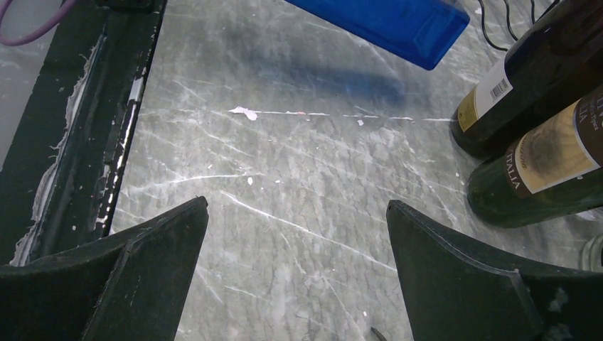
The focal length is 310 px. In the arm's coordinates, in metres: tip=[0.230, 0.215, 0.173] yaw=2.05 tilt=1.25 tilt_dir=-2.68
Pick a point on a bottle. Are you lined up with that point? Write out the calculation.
Bottle: at (537, 185)
Going straight down, the gripper lands at: (292, 250)
Error right in the picture: about 0.188 m
Error up in the picture: about 0.039 m
Picture right, in the arm's axes = (cos(yaw), sin(yaw)) = (cos(2.05), sin(2.05)) = (-0.461, 0.887)
Picture up, in the arm's axes = (-sin(yaw), cos(yaw)) = (-0.887, -0.461)
Move = error right * picture right + error up * picture up = 0.188 * (-0.461, 0.887) + 0.039 * (-0.887, -0.461) = (-0.121, 0.149) m
New position = tip + move = (0.230, 0.215) + (-0.121, 0.149) = (0.109, 0.364) m
Distance to move = sqrt((-0.121)^2 + 0.149^2) = 0.192 m
Lined up (within 0.02 m)? 0.192 >= 0.02, so no
